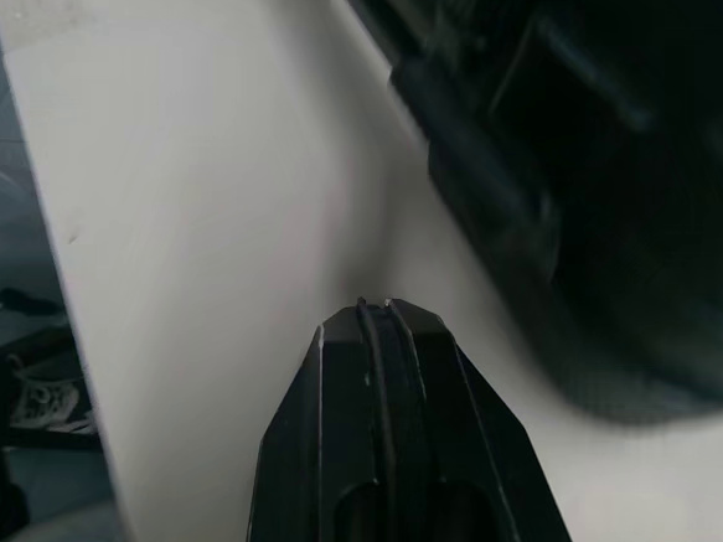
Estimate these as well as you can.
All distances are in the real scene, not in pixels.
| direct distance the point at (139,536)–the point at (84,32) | 15.0 centimeters |
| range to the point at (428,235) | 11.2 centimeters |
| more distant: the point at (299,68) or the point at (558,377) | the point at (299,68) |
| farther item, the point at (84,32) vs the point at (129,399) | the point at (84,32) |
